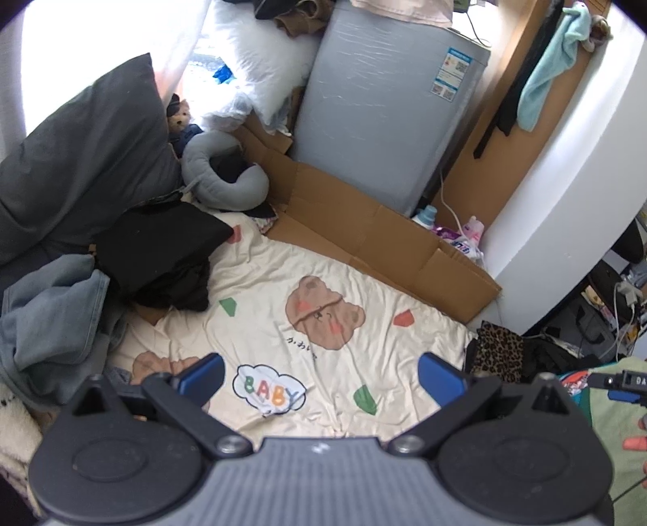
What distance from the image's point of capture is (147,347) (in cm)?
55.0

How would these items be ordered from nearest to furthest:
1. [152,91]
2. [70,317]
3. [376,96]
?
[70,317] < [152,91] < [376,96]

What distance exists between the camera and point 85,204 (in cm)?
50.4

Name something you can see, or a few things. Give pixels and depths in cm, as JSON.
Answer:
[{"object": "black garment", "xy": [162, 255], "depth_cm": 56.6}, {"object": "grey appliance", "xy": [380, 105], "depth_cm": 70.8}, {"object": "grey neck pillow", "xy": [227, 178], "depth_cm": 81.1}]

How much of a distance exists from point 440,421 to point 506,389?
0.033 m

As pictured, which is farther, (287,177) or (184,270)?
(287,177)

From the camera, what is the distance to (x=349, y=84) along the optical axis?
27.90 inches

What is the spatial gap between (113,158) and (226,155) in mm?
356

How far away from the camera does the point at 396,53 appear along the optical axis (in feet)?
1.975

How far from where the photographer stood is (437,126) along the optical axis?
683mm

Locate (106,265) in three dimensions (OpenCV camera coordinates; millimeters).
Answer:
(-451, -32, 502)

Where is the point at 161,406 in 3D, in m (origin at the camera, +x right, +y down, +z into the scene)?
(-0.045, 0.035, 0.069)

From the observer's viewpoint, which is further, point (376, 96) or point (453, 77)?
point (376, 96)

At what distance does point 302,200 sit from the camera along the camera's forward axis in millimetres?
963

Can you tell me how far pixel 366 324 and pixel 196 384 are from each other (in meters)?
0.699

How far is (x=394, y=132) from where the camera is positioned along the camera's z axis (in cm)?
73.6

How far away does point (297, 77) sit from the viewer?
715 mm

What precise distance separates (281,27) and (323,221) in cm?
64.6
